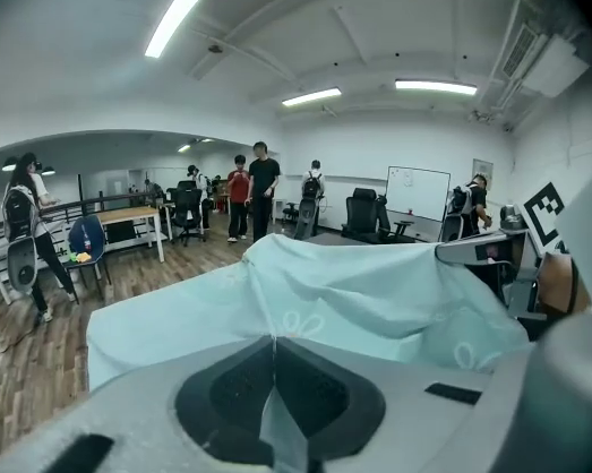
[request] What's the distance to the spot at pixel column 318, row 140 from the camera position?
(1) 4.20 m
(2) 7.14 m
[reply] 1
[request] Let me know how far beyond the spot at pixel column 138, row 257 the spot at pixel column 409, row 186 sits along the viewing direction.
(1) 0.12 m
(2) 1.13 m
(3) 0.54 m
(4) 0.26 m
[reply] 2
[request] Distance, the spot at pixel column 125, row 259 to the spot at pixel column 305, row 119?
(1) 5.08 m
(2) 10.15 m
[reply] 1
